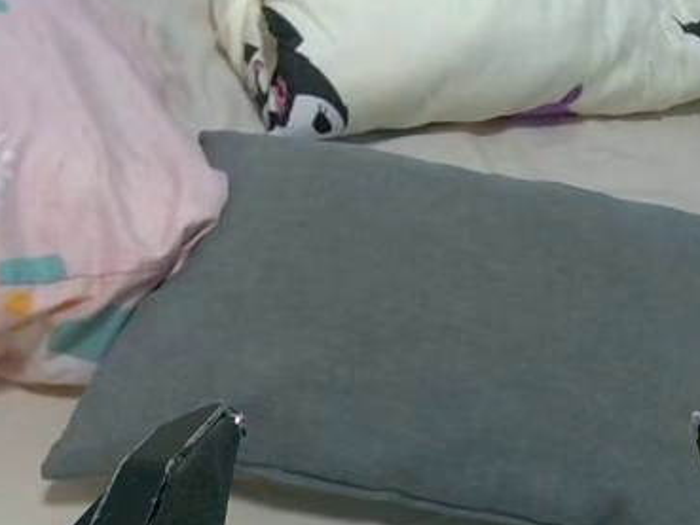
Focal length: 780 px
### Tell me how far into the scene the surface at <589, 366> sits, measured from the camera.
about 0.417 meters

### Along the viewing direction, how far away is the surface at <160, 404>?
about 0.402 meters

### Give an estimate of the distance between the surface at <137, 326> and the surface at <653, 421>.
about 0.288 meters

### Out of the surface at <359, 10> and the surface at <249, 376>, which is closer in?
the surface at <249, 376>

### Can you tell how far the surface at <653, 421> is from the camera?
about 0.408 meters

